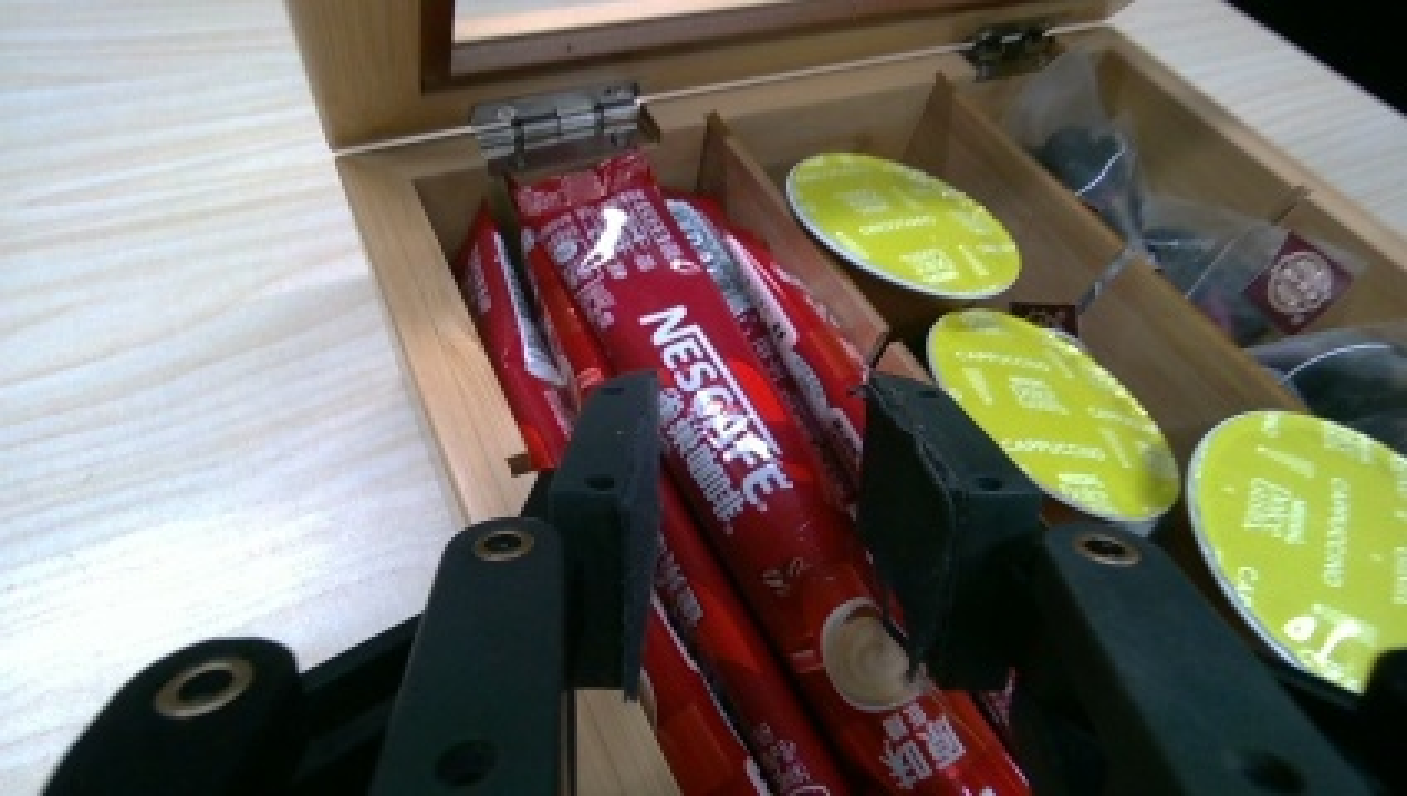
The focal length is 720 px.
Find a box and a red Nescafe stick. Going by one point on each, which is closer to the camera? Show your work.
Box: at (774, 81), depth ≈ 17.4 cm
Red Nescafe stick: at (592, 210), depth ≈ 13.9 cm
Depths: 13.9 < 17.4
Answer: red Nescafe stick
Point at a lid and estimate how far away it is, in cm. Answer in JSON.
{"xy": [406, 58], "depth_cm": 11.9}
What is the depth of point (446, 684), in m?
0.050
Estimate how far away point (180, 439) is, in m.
0.180
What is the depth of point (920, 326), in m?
0.144
